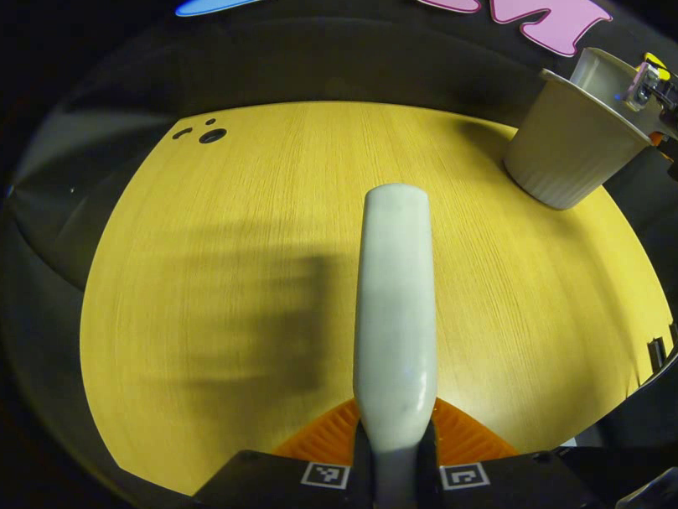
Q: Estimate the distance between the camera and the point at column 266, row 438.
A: 0.173 metres.
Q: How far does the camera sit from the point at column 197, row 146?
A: 0.377 metres.
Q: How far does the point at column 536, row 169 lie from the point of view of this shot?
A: 0.317 metres.
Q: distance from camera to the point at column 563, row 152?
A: 0.260 metres.
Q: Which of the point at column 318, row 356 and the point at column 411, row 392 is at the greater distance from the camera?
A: The point at column 318, row 356.
